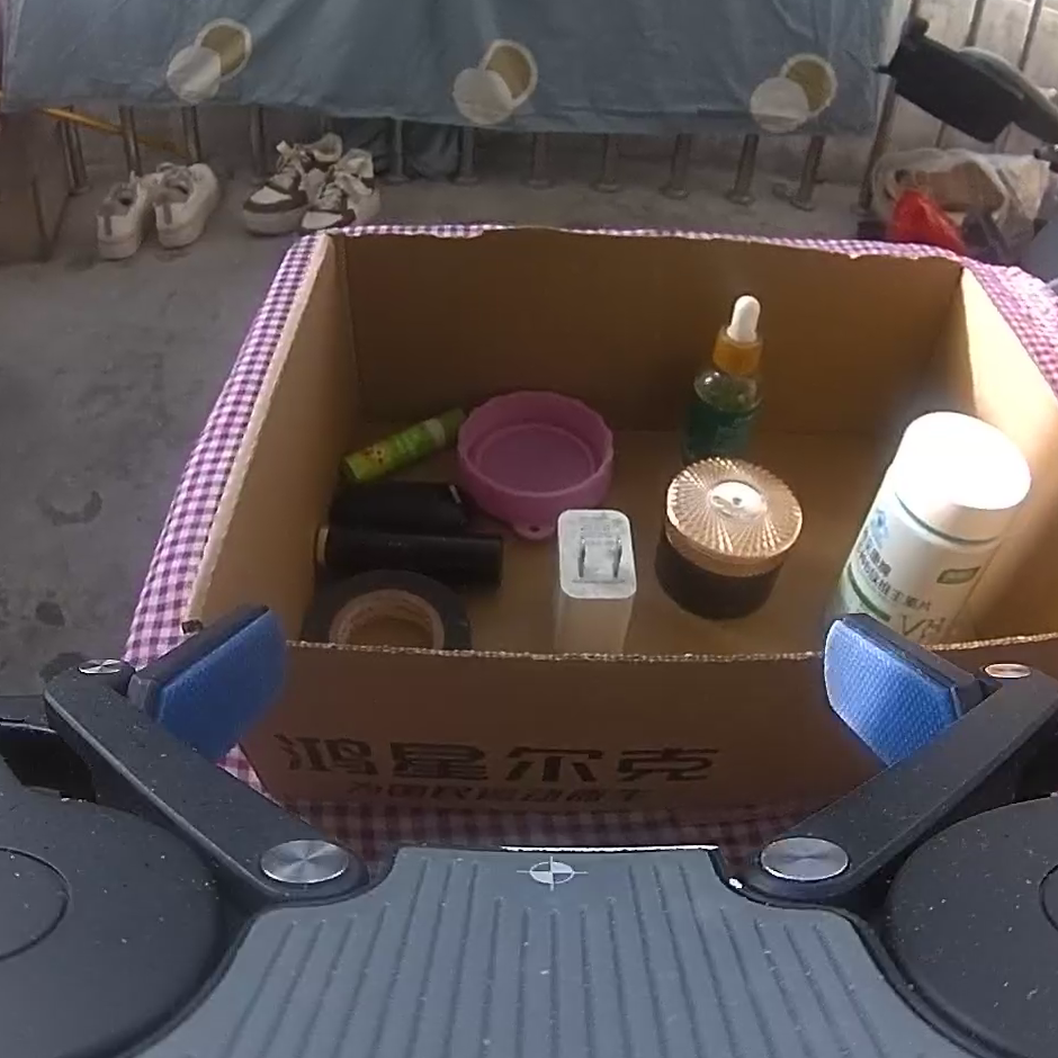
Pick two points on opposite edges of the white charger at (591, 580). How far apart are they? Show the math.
True size ≈ 2.7 cm
Edge pixels: (558, 580), (638, 582)
Size in the image = sqrt((638 - 558)^2 + (582 - 580)^2) = 80 px
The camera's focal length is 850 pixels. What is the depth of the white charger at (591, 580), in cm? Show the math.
Depth = focal length * true size / size in the image = 850 * 2.7 / 80 = 28.7 cm
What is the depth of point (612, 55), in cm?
142.3
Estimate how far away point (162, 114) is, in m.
1.477
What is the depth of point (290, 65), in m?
1.392
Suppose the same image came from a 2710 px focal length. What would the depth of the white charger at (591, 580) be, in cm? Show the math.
Depth = focal length * true size / size in the image = 2710 * 2.7 / 80 = 91.5 cm
